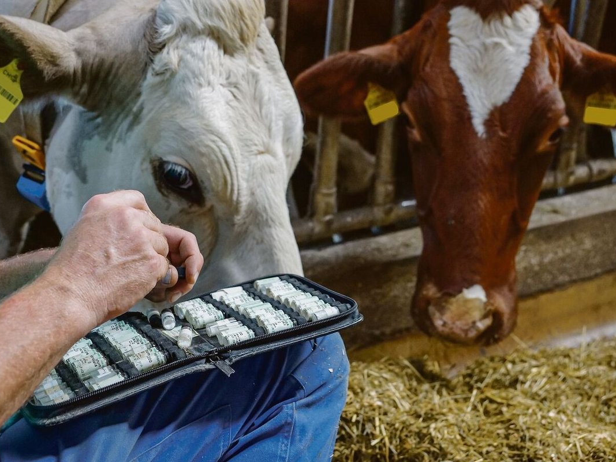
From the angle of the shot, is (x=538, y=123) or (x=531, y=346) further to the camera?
(x=531, y=346)

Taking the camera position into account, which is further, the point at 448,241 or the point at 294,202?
the point at 294,202

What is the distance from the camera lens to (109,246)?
948 millimetres

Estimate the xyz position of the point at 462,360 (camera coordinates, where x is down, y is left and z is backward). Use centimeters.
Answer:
(53, -64, -272)

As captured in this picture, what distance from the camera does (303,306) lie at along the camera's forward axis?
49.1 inches

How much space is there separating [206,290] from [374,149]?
1739 mm

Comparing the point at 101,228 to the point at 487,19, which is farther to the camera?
the point at 487,19

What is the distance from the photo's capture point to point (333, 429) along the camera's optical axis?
4.11 ft

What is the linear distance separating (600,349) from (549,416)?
86cm

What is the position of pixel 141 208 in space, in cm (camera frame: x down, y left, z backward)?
(-4, 27, -107)

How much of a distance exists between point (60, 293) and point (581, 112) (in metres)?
2.10

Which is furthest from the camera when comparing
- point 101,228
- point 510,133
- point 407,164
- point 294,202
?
point 407,164

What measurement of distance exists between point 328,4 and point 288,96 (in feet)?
4.12

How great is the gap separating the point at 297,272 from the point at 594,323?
6.76ft

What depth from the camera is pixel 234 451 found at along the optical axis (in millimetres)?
1132

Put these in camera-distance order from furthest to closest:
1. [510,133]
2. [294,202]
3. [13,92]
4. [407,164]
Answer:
[407,164] → [294,202] → [510,133] → [13,92]

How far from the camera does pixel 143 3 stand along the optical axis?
69.6 inches

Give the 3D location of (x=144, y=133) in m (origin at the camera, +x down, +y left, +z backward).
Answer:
(-0.22, 0.37, -1.51)

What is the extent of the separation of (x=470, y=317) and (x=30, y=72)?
57.6 inches

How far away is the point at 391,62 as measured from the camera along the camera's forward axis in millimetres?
2257

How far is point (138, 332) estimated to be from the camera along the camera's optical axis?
119 cm

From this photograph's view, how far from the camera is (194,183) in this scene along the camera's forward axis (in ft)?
4.91

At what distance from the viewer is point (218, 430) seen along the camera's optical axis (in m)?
1.14
